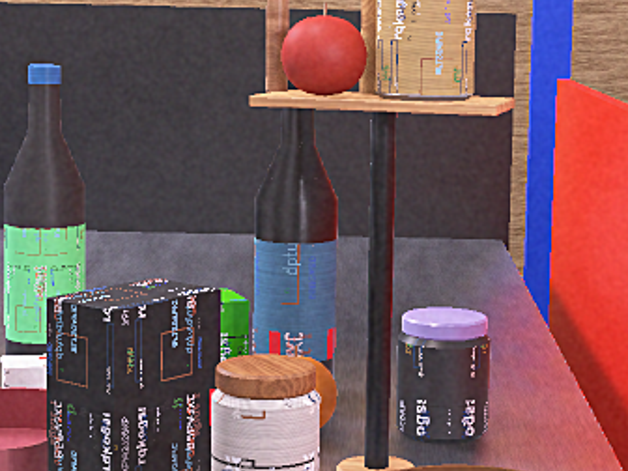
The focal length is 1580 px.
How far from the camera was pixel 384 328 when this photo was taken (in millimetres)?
1217

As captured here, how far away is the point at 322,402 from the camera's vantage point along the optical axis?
1.33 meters

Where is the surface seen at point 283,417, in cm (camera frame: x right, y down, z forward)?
(-1.8, 11.0, 95.8)

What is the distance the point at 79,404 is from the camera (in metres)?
1.10

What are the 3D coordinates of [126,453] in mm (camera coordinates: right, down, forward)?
(-129, 149, 1094)

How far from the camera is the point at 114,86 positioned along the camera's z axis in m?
2.45

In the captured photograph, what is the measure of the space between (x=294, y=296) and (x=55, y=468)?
367 millimetres

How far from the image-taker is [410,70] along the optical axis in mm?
1149

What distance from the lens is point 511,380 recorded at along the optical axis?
1.56 meters

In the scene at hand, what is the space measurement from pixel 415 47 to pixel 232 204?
1.34 meters

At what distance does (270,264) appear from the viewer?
4.718 ft

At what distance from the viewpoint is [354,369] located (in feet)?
5.24

